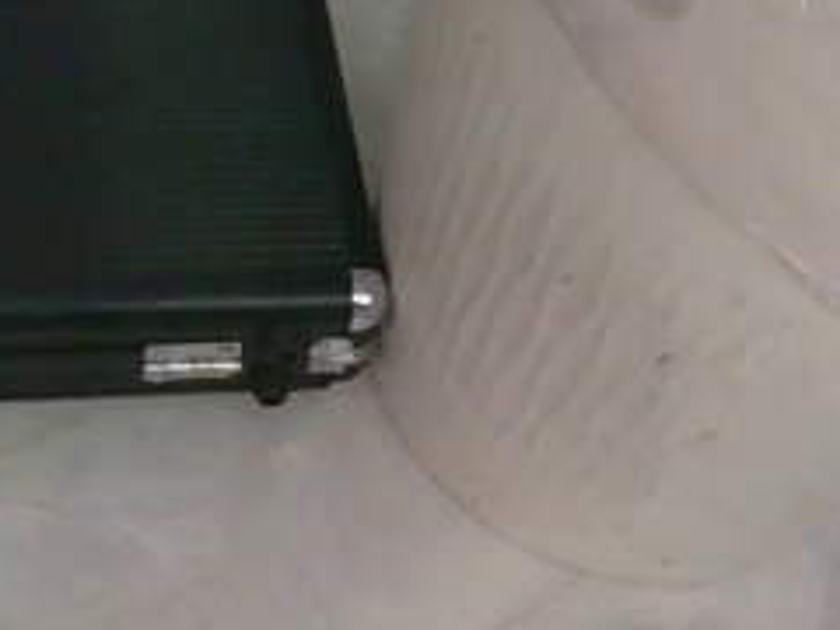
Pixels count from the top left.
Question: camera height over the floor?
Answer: approximately 44.6 centimetres

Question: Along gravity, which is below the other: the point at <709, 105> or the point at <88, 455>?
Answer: the point at <88, 455>

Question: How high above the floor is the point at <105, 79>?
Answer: approximately 6.3 centimetres

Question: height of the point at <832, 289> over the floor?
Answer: approximately 21.3 centimetres

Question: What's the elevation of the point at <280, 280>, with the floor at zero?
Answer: approximately 6.4 centimetres

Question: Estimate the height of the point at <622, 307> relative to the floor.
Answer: approximately 16.1 centimetres

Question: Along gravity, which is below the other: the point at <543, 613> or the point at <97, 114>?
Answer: the point at <543, 613>

